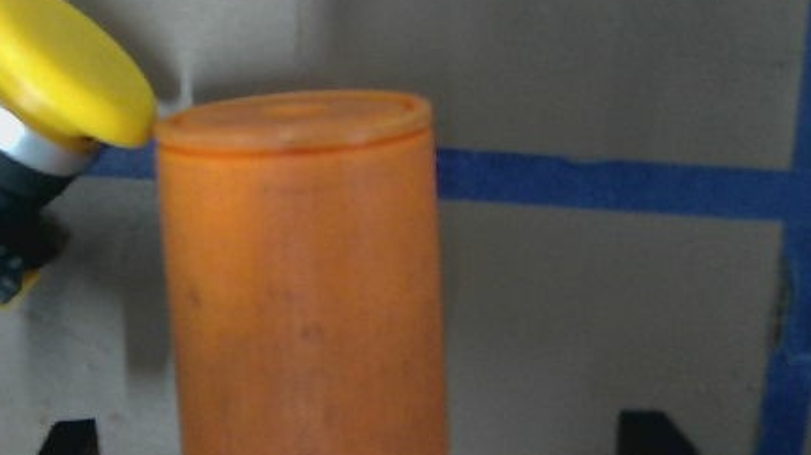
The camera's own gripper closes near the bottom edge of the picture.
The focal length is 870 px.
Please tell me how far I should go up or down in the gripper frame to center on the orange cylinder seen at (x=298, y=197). up: 51 millimetres
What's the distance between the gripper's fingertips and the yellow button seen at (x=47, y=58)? approx. 88 millimetres
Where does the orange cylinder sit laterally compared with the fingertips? left: 10 millimetres
